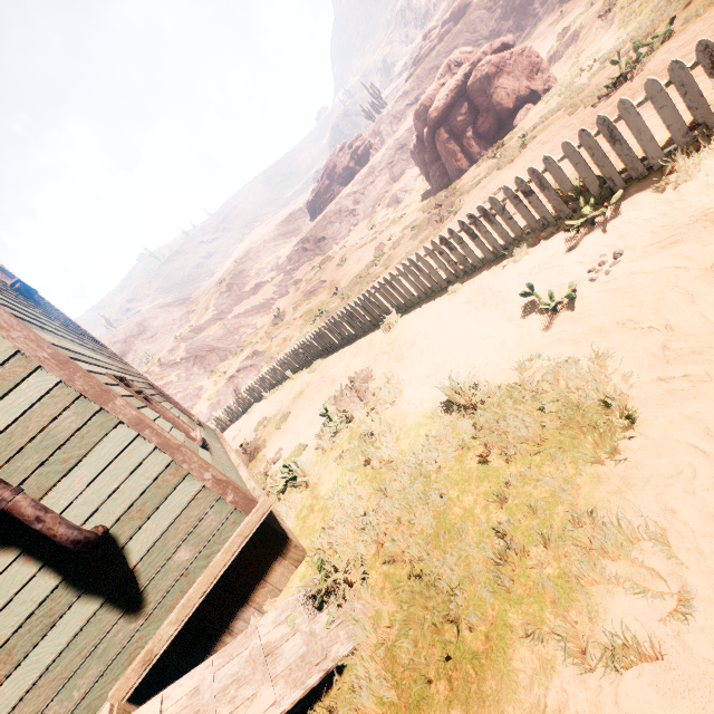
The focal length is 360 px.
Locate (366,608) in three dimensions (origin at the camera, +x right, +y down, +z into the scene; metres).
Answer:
(0.08, 2.10, 2.97)

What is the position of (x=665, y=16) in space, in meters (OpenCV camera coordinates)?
(7.86, -8.68, 9.09)

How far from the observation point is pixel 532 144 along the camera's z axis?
10586 millimetres

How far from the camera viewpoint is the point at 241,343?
32.9 metres

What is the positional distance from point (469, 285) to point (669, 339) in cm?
440

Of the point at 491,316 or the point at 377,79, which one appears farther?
the point at 377,79

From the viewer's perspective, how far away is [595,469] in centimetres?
248

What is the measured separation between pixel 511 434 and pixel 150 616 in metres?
3.95

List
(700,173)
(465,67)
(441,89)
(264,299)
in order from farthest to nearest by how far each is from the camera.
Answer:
(264,299) > (441,89) > (465,67) > (700,173)

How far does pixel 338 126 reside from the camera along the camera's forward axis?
76.8 m

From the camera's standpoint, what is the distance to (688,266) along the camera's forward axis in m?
3.17

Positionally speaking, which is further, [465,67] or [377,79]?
[377,79]

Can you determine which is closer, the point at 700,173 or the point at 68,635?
the point at 68,635

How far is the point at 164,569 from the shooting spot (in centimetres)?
363

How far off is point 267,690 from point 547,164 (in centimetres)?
691

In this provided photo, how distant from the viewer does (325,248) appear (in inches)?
1737

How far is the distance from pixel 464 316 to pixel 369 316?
4338 mm

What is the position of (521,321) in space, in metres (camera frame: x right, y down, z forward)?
(2.10, -0.45, 4.56)

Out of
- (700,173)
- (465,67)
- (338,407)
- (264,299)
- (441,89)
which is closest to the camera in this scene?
(700,173)

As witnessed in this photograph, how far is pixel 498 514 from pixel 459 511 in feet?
1.33

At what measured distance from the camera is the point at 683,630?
5.38ft

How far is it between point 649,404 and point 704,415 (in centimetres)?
34

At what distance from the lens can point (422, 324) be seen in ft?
24.3
